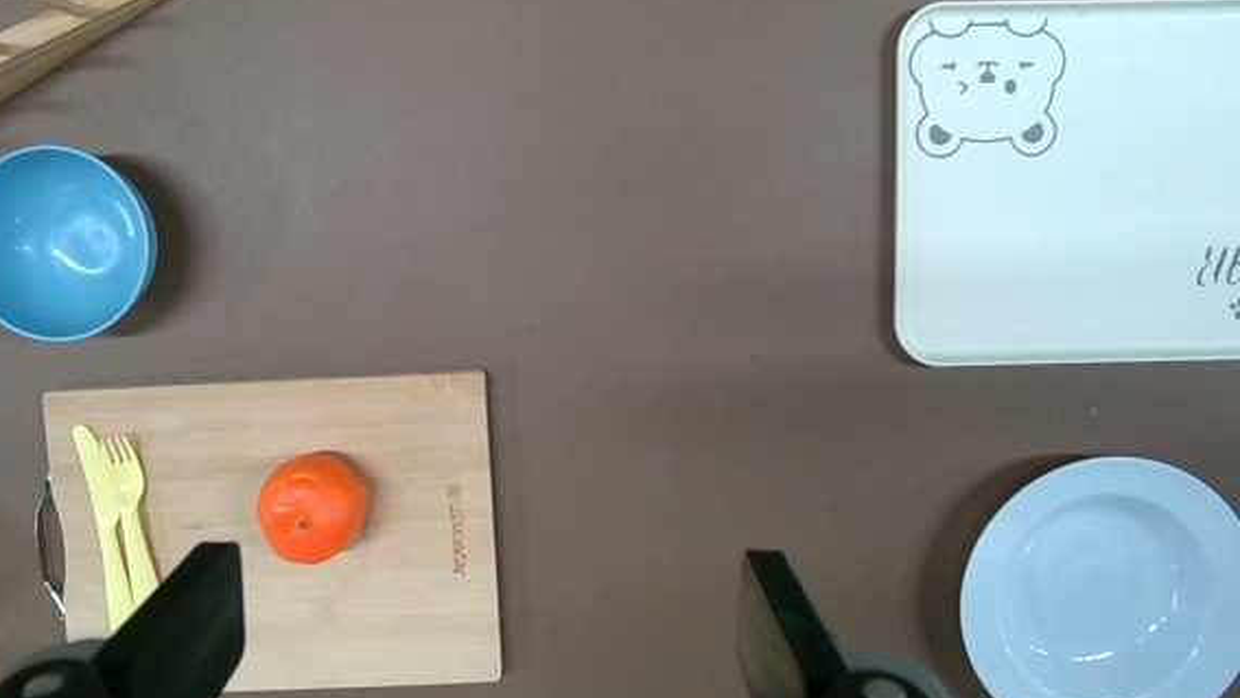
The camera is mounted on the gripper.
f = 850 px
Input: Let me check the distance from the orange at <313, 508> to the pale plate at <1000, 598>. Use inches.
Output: 20.1 inches
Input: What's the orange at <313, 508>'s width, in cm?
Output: 7.7 centimeters
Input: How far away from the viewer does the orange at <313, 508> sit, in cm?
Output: 57.9 centimeters
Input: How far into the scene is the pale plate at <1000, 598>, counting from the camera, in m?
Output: 0.633 meters
